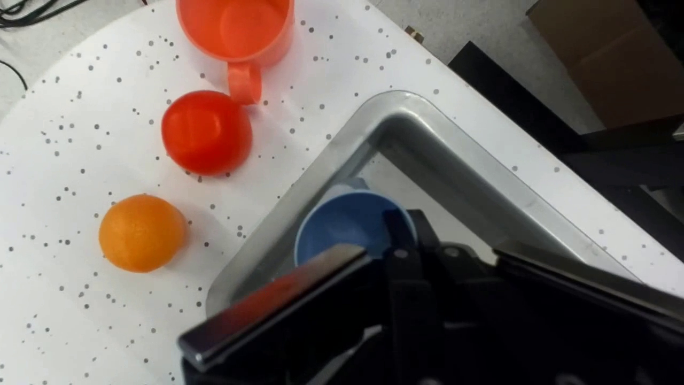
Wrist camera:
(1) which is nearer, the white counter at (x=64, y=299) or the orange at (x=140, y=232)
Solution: orange
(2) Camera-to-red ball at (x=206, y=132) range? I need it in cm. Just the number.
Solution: 19.6
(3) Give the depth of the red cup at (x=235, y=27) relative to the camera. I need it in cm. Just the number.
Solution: 22.4
